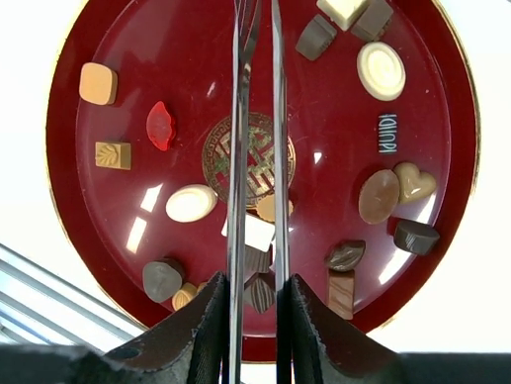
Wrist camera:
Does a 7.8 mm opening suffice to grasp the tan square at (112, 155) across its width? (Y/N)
N.
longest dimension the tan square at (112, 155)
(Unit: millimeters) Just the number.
25
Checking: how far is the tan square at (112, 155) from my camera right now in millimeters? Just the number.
285
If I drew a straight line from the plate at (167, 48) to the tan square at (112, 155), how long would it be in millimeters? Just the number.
87
